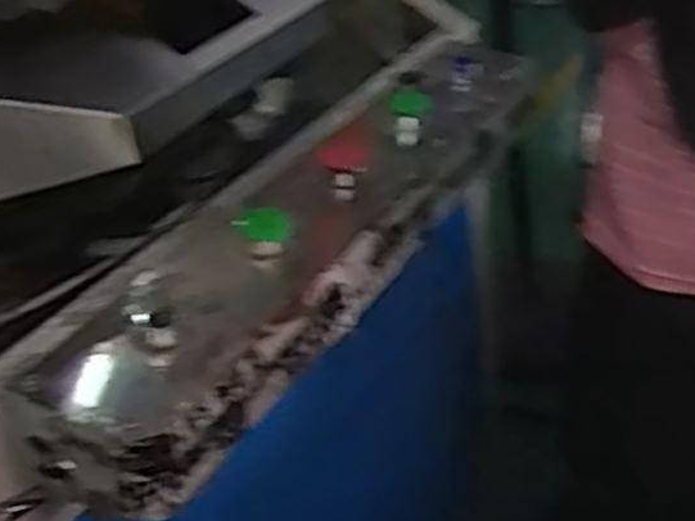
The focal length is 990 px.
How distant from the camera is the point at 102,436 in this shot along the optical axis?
1.900 ft

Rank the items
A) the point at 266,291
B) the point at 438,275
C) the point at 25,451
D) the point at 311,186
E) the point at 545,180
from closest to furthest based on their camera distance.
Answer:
the point at 25,451, the point at 266,291, the point at 311,186, the point at 438,275, the point at 545,180

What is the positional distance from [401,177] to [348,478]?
342 mm

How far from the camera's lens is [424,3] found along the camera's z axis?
1.331m

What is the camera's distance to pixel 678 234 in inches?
28.98

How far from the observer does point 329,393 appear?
944 millimetres

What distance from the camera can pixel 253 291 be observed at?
687 mm

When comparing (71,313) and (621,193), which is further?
(621,193)

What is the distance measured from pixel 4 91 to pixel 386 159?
31.6cm

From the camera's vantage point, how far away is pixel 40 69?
2.350ft

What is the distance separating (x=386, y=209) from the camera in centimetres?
79.6

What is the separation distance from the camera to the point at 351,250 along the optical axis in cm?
74.3

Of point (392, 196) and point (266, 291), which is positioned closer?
point (266, 291)

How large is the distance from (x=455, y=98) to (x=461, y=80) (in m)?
0.019

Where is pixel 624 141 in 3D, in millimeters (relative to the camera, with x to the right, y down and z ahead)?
(200, -86, 707)

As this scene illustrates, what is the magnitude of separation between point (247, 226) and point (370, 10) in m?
0.696

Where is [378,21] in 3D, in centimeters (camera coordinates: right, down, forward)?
(4.2, -32.8, 135.2)

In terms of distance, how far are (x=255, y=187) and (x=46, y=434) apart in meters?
0.283

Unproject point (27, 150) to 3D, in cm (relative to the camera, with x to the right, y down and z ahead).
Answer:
(-23.3, -8.0, 73.2)

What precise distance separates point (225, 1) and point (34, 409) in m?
0.435

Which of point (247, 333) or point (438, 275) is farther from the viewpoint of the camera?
point (438, 275)

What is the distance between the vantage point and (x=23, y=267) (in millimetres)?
909

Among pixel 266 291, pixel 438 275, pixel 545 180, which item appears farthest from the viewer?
pixel 545 180
